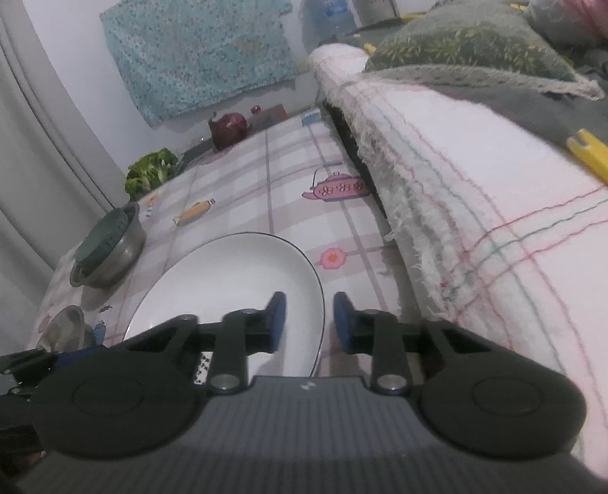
**Question:** the camera and the surface at (490, 179) less than 18 cm apart?
**Answer:** yes

**Question:** the camera and the surface at (489, 287) less than 19 cm apart?
**Answer:** yes

**Question:** the camera and the surface at (225, 23) less than 90 cm apart?
**Answer:** no

**Question:** the camera and the surface at (388, 343) less than 4.3 cm apart?
**Answer:** no

